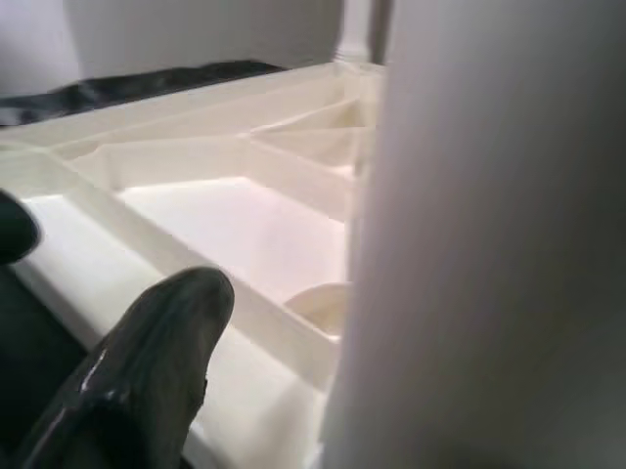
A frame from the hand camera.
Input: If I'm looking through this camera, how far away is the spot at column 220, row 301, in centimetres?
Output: Looks like 8.9 cm.
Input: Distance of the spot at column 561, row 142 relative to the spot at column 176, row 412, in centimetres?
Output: The distance is about 7.3 cm.
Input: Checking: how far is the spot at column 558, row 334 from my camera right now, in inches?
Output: It's about 2.6 in away.
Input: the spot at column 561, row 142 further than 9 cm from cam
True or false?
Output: False.
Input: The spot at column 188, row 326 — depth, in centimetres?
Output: Depth: 7.3 cm.
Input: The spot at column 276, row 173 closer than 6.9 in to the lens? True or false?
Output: False.
